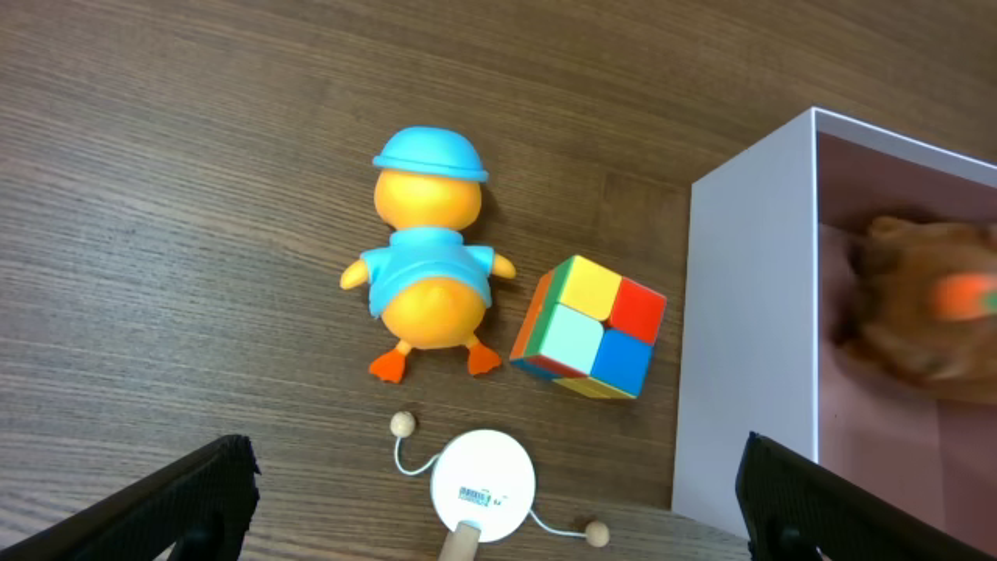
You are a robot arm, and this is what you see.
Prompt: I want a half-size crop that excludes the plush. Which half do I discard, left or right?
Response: Right.

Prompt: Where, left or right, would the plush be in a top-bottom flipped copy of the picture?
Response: Right.

